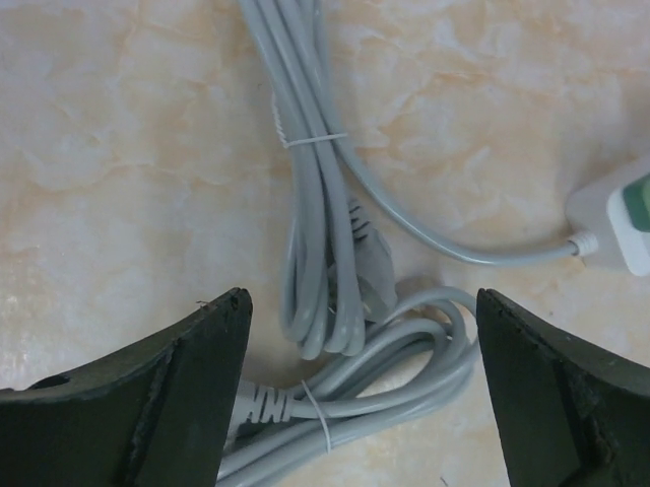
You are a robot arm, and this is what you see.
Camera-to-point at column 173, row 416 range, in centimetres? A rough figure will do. 9
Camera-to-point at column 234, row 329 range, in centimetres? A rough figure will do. 13
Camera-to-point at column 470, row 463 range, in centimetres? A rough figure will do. 23
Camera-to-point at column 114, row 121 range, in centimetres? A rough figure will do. 20
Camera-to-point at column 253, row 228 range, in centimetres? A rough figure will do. 21
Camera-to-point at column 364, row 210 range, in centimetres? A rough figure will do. 20
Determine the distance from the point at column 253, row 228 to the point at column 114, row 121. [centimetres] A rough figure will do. 8
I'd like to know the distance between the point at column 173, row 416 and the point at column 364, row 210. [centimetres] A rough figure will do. 13
